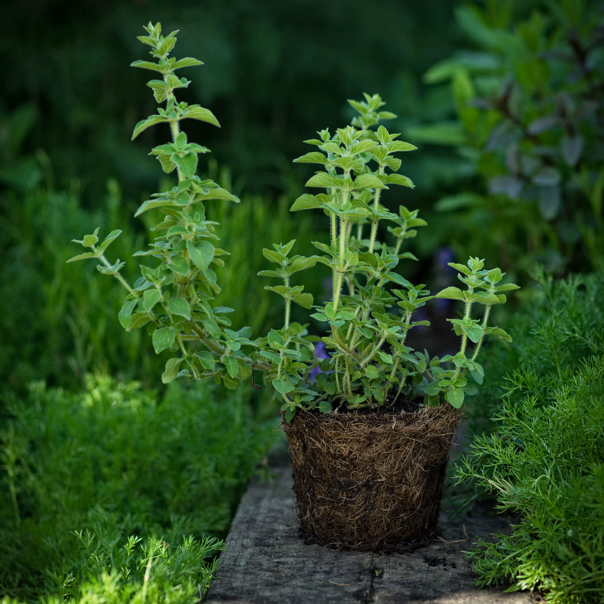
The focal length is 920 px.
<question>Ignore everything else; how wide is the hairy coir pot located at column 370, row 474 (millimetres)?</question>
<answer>about 102mm</answer>
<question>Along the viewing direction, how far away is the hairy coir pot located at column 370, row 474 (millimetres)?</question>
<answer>about 594mm</answer>
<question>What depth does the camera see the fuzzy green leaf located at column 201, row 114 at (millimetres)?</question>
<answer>about 554mm</answer>
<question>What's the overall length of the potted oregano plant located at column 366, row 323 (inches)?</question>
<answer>about 14.6in</answer>
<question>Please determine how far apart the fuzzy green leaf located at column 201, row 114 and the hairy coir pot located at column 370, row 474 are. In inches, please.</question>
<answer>about 9.9in</answer>
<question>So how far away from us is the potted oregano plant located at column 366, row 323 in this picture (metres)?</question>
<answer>about 0.576m</answer>
